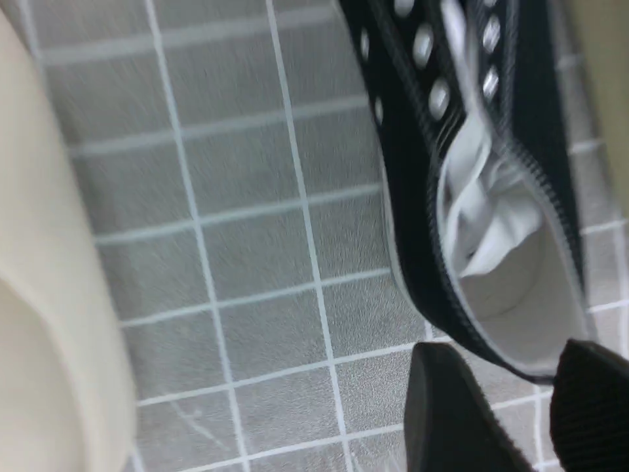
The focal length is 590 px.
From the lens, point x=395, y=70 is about 190 millimetres away.
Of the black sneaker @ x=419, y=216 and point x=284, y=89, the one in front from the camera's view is the black sneaker @ x=419, y=216.
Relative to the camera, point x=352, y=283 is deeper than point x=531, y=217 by 52 millimetres.
